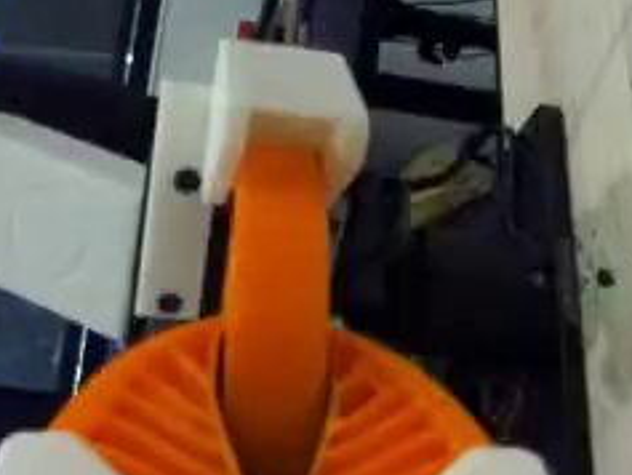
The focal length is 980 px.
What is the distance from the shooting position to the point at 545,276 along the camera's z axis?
45.0cm

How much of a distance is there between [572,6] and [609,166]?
108mm

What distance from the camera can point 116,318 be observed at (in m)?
0.313

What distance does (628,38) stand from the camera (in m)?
0.442

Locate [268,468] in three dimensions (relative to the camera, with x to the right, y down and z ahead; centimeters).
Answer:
(-0.9, 4.2, 17.4)

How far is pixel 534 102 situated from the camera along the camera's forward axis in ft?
1.748

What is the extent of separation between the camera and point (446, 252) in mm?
452

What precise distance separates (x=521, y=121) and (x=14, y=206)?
0.315m

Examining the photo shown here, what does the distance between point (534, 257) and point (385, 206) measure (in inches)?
4.32

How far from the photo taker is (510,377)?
0.463 metres

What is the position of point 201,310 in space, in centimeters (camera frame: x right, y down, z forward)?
(-3.5, 2.2, 29.0)

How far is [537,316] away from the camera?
0.444 m

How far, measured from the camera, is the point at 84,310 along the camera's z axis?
1.040 ft

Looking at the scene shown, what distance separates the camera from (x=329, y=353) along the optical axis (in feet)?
0.577

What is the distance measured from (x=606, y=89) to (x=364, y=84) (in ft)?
1.558

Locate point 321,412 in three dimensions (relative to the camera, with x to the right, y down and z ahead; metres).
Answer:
(0.001, 0.031, 0.174)
